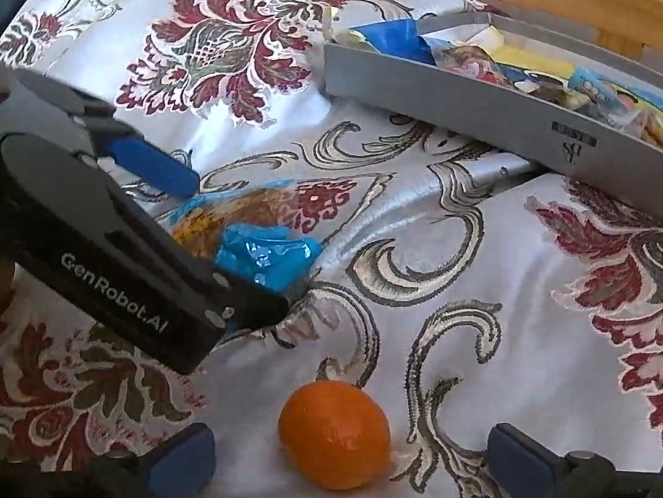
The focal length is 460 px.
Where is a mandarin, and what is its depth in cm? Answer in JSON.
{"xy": [334, 432], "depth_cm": 13.9}
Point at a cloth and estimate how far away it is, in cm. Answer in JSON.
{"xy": [478, 290], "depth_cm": 17.3}
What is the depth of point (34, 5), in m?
0.283
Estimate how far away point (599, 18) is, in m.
0.322
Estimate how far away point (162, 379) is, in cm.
16.7
